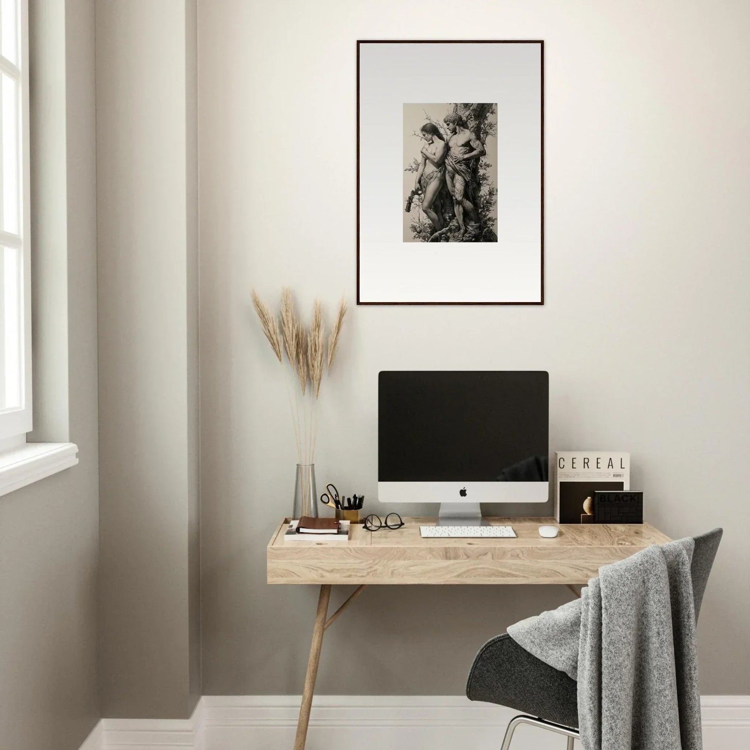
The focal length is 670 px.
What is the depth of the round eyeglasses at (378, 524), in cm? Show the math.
Edges: (363, 525), (403, 522)
True span parallel to the image plane ~ 13.3 cm
Apparent span = sqrt((403 - 363)**2 + (525 - 522)**2) = 40 px
Depth = focal length * true span / apparent span = 670 * 13.3 / 40 = 222.8 cm
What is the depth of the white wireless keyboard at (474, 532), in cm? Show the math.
Edges: (419, 531), (514, 531)
True span parallel to the image plane ~ 28.9 cm
Apparent span = 514 - 419 = 95 px
Depth = focal length * true span / apparent span = 670 * 28.9 / 95 = 203.8 cm
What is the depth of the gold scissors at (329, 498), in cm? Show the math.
Edges: (331, 483), (331, 507)
True span parallel to the image plane ~ 7.9 cm
Apparent span = 507 - 483 = 24 px
Depth = focal length * true span / apparent span = 670 * 7.9 / 24 = 220.5 cm
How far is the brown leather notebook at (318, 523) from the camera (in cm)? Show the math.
Edges: (297, 524), (340, 527)
True span parallel to the image plane ~ 13.2 cm
Apparent span = sqrt((340 - 297)**2 + (527 - 524)**2) = 43 px
Depth = focal length * true span / apparent span = 670 * 13.2 / 43 = 205.7 cm
